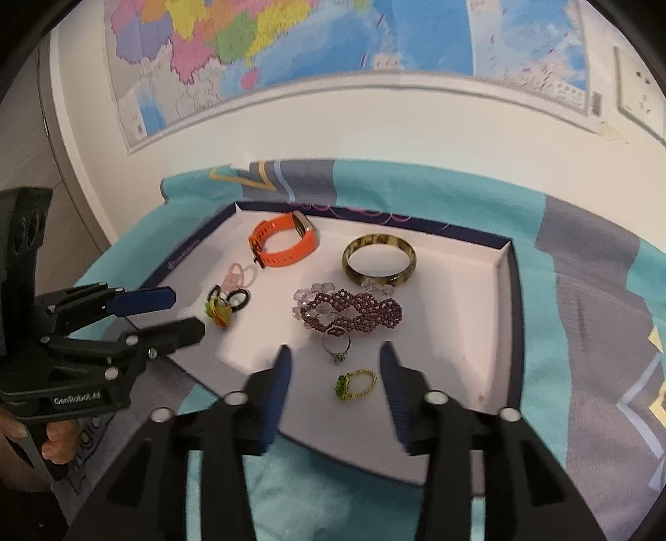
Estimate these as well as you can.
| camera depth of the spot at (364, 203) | 29.7 cm. |
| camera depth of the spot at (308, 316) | 16.7 cm. |
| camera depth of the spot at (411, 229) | 20.9 cm. |
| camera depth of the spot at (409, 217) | 20.3 cm. |
